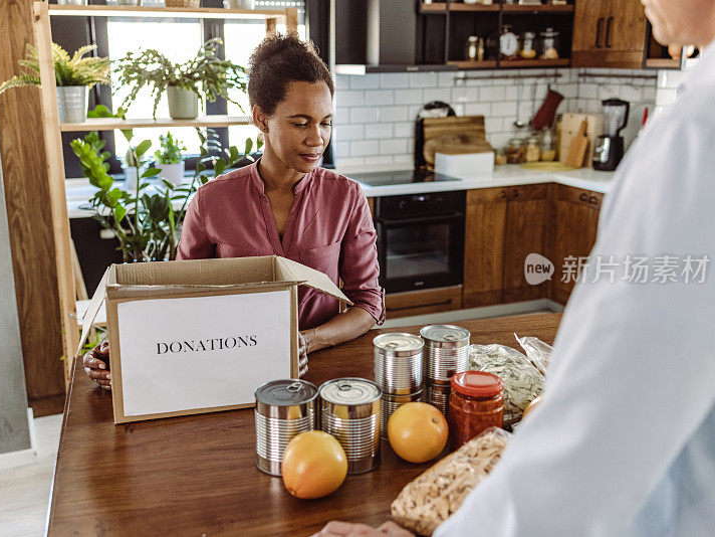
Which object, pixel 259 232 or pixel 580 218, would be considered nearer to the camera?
pixel 259 232

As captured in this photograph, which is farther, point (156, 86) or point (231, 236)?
point (156, 86)

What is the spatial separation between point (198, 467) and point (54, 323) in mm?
2609

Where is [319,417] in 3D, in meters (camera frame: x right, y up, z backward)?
(-0.06, -0.24, -1.17)

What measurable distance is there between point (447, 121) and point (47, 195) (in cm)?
279

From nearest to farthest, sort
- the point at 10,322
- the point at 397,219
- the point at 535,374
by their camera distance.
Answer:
the point at 535,374, the point at 10,322, the point at 397,219

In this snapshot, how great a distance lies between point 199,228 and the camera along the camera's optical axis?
207cm

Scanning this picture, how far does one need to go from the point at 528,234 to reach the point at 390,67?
4.71ft

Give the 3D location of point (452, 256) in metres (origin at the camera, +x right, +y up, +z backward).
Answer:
(0.61, 0.07, -4.68)

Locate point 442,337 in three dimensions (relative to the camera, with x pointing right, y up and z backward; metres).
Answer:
(0.16, -0.13, -1.34)

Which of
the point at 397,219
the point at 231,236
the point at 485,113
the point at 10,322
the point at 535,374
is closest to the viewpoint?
the point at 535,374

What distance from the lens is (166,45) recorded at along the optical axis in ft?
13.9

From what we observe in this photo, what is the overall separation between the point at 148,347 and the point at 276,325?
0.23m

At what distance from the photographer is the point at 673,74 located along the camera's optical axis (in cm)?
474

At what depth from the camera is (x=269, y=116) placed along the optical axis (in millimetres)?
2139

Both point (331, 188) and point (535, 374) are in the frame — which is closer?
point (535, 374)

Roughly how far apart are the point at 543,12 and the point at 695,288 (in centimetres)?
489

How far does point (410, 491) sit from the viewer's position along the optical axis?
1.02 m

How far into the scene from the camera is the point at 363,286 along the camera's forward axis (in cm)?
209

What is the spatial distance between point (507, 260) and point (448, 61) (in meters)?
1.37

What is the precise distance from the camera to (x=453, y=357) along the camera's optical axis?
132 cm

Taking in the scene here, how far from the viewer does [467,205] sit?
181 inches

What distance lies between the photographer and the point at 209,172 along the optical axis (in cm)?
429
